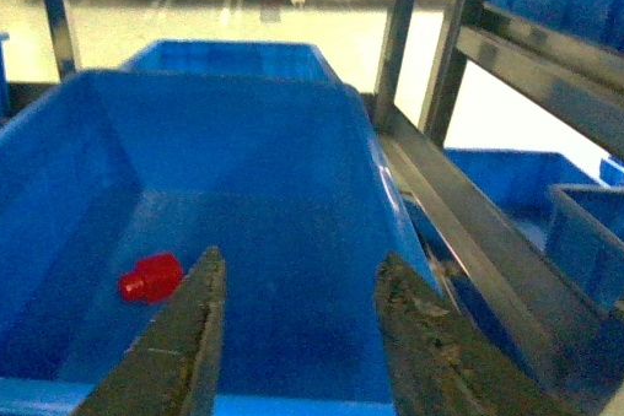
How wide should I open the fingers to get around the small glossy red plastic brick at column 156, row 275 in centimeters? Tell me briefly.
roughly 4.2 centimetres

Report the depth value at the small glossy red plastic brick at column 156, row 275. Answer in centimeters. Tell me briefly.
Maybe 46.4 centimetres.

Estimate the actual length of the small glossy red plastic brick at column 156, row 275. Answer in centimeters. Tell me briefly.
around 6.0 centimetres

